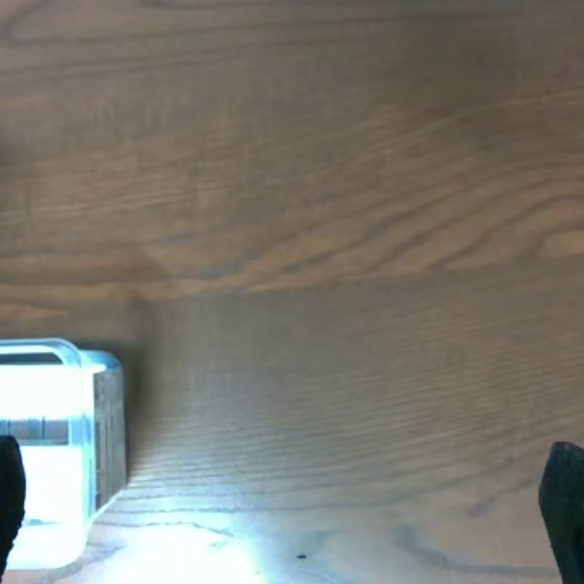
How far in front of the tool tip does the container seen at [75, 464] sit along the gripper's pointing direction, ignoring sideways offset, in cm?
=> 18.6 cm along the approach axis.
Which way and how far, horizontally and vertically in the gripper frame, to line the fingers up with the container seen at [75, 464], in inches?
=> Go 5.2 in left and 6.7 in down.
